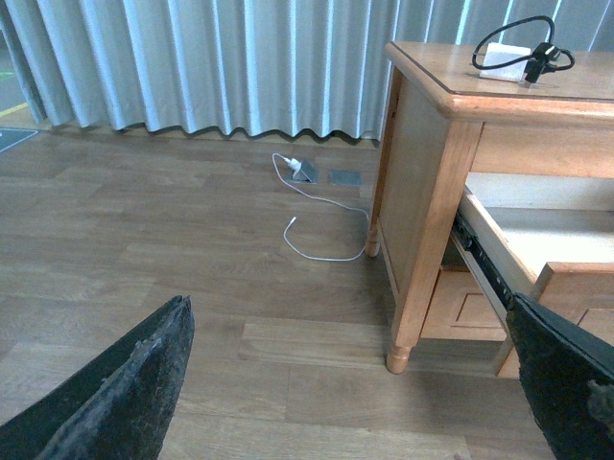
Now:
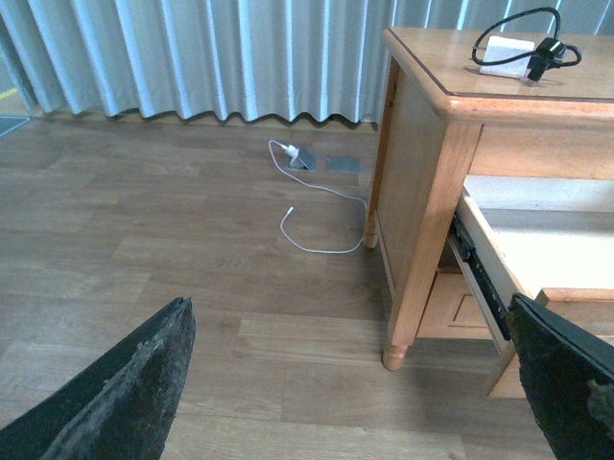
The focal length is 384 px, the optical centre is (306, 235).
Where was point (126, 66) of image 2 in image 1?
[134, 82]
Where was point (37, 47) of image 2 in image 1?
[49, 63]
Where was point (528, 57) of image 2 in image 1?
[525, 61]
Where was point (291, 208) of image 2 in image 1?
[294, 218]
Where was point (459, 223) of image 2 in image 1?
[461, 217]
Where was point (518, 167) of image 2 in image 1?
[518, 164]
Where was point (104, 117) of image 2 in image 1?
[110, 131]
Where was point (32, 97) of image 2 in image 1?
[41, 110]
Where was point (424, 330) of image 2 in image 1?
[428, 330]
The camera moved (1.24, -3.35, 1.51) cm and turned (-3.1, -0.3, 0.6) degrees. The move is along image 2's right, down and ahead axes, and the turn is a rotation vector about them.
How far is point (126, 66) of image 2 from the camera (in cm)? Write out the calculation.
Same point in image 1: (134, 82)
Lens distortion: small
Without the rotation = (134, 82) rotated by (3.1, 0.3, -0.6) degrees = (131, 60)
Disparity in y = 60 - 66 = -6 px, too small to triangulate
Estimated depth: about 153.5 cm
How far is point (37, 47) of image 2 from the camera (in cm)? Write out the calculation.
Same point in image 1: (49, 63)
Lens distortion: small
Without the rotation = (49, 63) rotated by (3.1, 0.3, -0.6) degrees = (43, 41)
Disparity in x = 43 - 37 = 6 px, too small to triangulate
Estimated depth: about 149.2 cm
